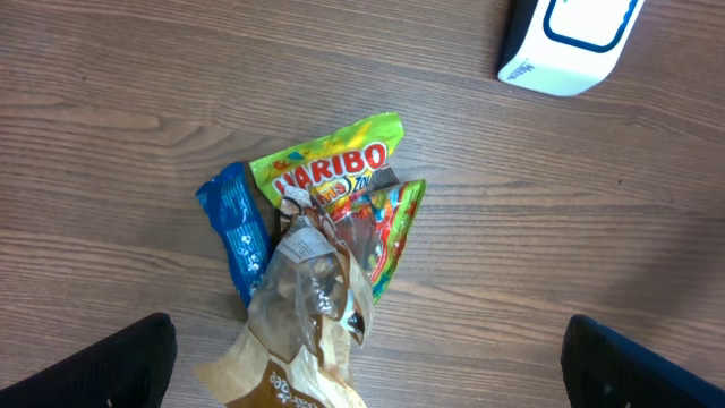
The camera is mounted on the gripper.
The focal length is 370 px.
[request] How far are the fingers' ends from the blue packet near <222, 194>? Spell it out.
[reply] twenty-four centimetres
[request] Should the gripper go up or down in the onboard camera view so it's aimed squarely at the white scanner?
[reply] up
[request] What is the depth gap between the gripper fingertips and the white scanner, along the approach direction only? Spell it out.
[reply] twenty-seven centimetres
[request] Left or right of the gripper: the white scanner?
[reply] right
[request] Which side would I find the brown packet near <308, 313> on relative to my fingers, left or right?
[reply] left
[request] find the forward offset of the brown packet near <308, 313> from the fingertips along the gripper's pointing direction
Spell it out.
[reply] thirteen centimetres
